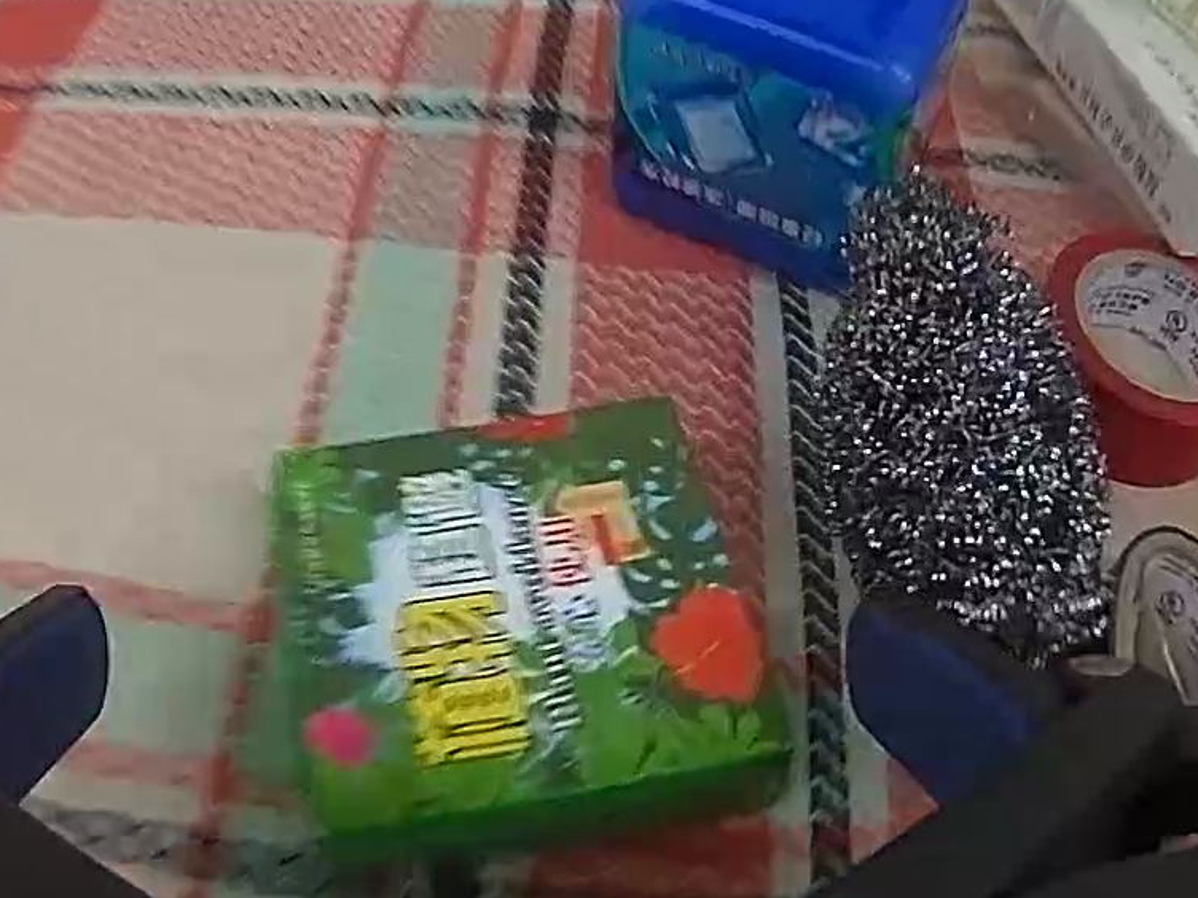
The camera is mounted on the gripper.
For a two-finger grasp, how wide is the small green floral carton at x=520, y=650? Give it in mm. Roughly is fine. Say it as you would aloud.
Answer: Sixty-two millimetres
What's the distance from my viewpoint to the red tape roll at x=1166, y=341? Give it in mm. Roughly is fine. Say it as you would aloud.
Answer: One hundred eighty-four millimetres
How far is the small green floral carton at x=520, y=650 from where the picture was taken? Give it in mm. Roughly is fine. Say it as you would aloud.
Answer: One hundred forty-eight millimetres
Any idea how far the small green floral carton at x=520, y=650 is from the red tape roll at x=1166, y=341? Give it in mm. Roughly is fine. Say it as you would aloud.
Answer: One hundred twenty-eight millimetres
